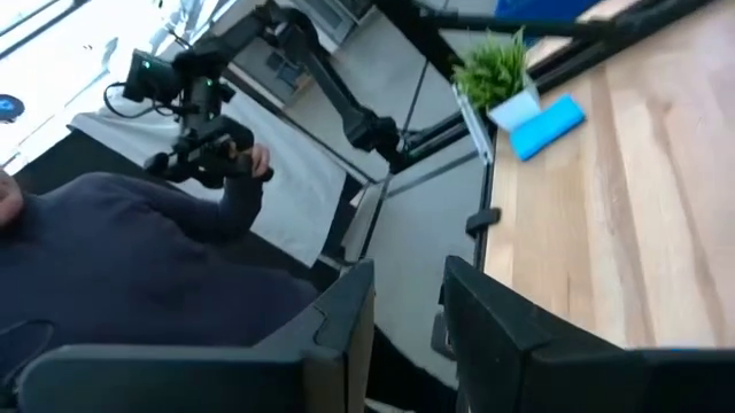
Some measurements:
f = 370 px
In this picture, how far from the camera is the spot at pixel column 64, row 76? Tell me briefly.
Depth: 317.5 centimetres.
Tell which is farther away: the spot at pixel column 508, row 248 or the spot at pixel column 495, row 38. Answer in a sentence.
It's the spot at pixel column 495, row 38.
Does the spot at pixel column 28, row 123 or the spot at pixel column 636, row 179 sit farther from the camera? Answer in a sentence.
That's the spot at pixel column 28, row 123.
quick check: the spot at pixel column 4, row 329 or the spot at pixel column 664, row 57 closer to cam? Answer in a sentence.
The spot at pixel column 4, row 329 is closer.
